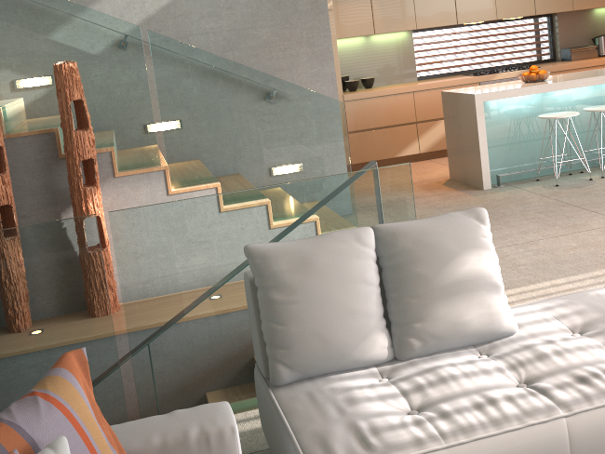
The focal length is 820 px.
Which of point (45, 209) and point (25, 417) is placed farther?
point (45, 209)

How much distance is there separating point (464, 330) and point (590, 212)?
3.66 meters

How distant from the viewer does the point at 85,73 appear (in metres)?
5.33

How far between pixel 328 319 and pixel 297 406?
32 centimetres

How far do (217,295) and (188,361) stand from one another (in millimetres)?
308

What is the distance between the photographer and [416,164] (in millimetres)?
9420

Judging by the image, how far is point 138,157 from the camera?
552 cm

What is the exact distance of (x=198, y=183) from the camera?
5.64 metres

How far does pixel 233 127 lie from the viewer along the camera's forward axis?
5.62 meters

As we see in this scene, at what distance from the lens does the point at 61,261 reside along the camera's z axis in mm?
3443

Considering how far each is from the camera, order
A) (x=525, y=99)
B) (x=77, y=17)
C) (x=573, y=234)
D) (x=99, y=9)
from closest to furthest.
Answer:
1. (x=77, y=17)
2. (x=573, y=234)
3. (x=99, y=9)
4. (x=525, y=99)

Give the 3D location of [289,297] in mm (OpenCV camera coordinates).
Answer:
(-46, 243, 2937)

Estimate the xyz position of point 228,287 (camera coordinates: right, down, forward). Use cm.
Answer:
(-32, 25, 362)

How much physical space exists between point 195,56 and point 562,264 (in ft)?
9.00

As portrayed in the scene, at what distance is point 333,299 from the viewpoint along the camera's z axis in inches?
116

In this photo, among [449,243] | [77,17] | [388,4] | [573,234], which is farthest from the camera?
[388,4]

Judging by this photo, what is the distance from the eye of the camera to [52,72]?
5291 millimetres

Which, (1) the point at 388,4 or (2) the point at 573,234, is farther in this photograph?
(1) the point at 388,4

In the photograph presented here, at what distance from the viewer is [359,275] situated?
300 cm

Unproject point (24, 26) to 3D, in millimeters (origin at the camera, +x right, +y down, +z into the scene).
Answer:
(-1759, -1270, 5198)

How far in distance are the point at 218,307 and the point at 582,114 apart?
542 centimetres

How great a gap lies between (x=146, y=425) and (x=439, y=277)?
120cm
